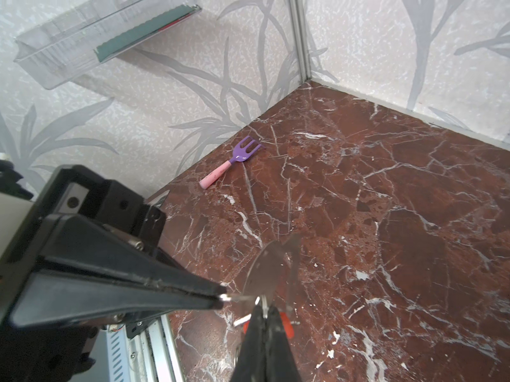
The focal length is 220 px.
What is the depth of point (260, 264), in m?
0.44
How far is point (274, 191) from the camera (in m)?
0.54
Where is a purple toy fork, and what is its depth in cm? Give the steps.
Location: (241, 155)
Endpoints: (202, 187), (255, 140)
Size in pixels = √((255 − 202)² + (187 − 140)²) = 71 px
Actual size ≈ 20.1 cm
Depth = focal length × actual size ÷ size in pixels = 220 × 20.1 ÷ 71 = 62.3 cm
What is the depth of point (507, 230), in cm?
34.3
